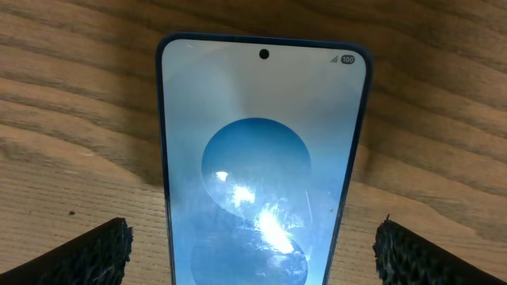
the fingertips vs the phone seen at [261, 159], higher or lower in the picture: Lower
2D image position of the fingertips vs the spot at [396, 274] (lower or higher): Higher
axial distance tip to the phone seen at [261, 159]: 1.8 centimetres
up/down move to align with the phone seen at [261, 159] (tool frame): Up: 2.1 centimetres
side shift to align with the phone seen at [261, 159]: Right: 0.3 centimetres
